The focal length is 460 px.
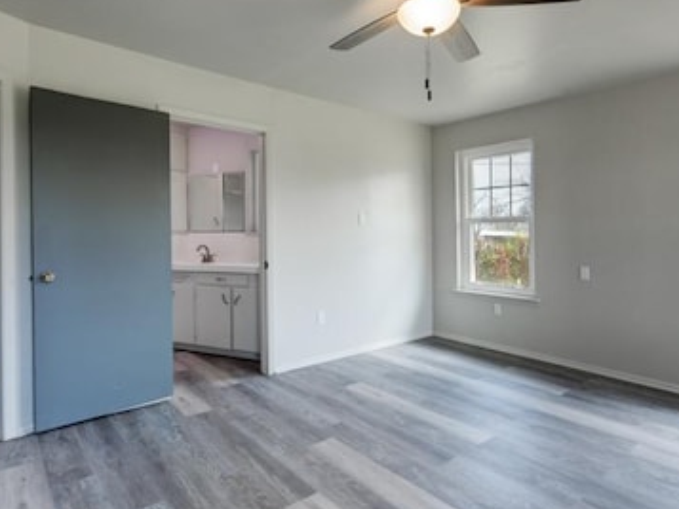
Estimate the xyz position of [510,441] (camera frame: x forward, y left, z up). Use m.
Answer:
(2.61, -1.00, -1.08)

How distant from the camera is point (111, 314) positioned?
3.10m

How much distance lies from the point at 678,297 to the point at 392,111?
2924mm

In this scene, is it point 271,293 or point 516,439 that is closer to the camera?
point 516,439

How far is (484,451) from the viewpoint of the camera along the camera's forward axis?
2514 millimetres

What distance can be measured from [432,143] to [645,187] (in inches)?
89.1

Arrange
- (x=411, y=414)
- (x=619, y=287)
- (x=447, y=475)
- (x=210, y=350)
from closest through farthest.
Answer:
(x=447, y=475), (x=411, y=414), (x=619, y=287), (x=210, y=350)

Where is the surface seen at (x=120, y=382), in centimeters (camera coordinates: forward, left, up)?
(317, 142, -84)

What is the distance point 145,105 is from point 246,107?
75 centimetres

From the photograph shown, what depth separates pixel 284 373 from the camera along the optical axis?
396 centimetres

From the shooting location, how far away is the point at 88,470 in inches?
97.2

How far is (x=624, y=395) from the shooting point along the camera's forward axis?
3234 mm

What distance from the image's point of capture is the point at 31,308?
2856mm

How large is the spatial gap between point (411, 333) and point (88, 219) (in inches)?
128

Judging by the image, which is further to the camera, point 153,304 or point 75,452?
point 153,304

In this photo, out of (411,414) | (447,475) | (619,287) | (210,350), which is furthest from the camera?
(210,350)

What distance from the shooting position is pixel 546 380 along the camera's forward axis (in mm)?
3604

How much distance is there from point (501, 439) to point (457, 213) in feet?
8.89

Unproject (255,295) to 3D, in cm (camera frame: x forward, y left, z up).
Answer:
(424, 74, -37)

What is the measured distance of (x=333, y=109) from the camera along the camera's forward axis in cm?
424

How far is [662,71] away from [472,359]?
2805 millimetres

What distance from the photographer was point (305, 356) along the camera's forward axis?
413 centimetres

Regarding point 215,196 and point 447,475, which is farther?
point 215,196
